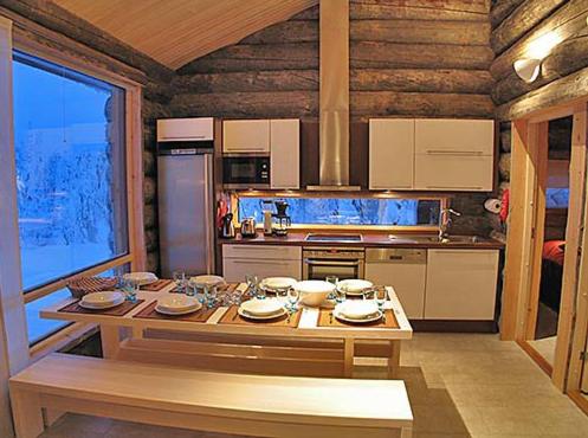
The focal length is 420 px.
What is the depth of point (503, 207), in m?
4.09
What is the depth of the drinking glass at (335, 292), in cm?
285.4
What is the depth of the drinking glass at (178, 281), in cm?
299.8
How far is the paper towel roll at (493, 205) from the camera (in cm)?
429.7
